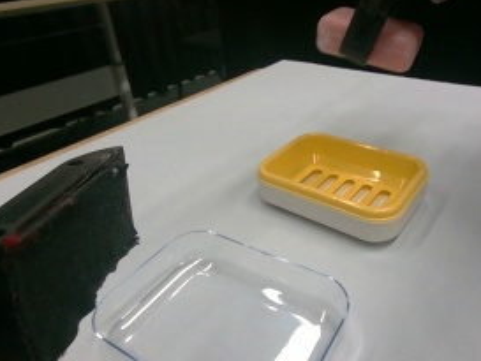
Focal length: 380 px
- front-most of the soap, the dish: soap
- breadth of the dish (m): 0.134
